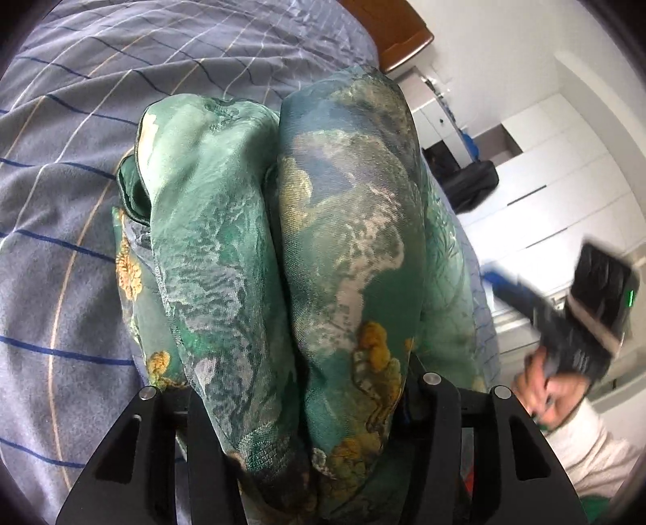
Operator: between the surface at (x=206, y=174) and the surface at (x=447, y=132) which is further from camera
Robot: the surface at (x=447, y=132)
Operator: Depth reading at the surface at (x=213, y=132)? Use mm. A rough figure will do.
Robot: 71 millimeters
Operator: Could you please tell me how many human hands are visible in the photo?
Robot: There is one human hand visible, on the right side.
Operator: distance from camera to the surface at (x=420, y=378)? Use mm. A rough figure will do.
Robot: 75 millimeters
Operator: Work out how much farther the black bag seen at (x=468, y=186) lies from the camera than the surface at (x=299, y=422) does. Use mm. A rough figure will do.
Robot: 1712 millimeters
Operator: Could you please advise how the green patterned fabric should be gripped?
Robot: Please close the jaws gently around the folded fabric and lift it slowly so it doesn't snag or unfold.
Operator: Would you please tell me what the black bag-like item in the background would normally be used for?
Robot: If it is a bag, as it appears to be, it would normally be used for carrying and storing belongings.
